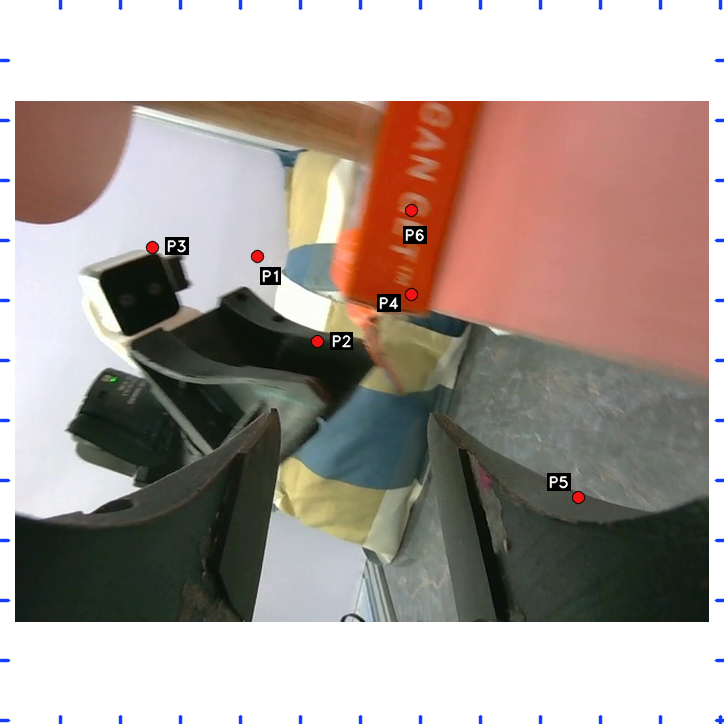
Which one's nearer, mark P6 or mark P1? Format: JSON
{"answer": "mark P6"}
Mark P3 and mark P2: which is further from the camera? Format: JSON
{"answer": "mark P3"}
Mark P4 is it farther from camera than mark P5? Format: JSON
{"answer": true}
